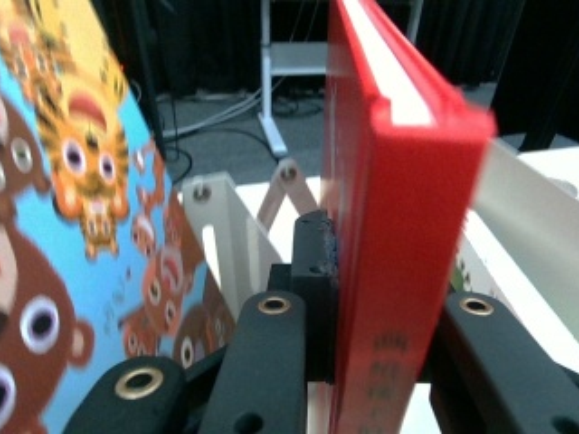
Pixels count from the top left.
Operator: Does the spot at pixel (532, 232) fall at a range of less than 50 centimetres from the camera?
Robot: Yes
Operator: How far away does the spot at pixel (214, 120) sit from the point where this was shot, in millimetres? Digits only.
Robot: 2058
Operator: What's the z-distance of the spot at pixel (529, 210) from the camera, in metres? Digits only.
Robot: 0.200
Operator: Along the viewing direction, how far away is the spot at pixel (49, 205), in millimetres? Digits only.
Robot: 104
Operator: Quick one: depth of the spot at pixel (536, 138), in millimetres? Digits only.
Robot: 1561
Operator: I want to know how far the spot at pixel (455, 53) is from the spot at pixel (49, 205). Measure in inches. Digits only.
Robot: 106.0
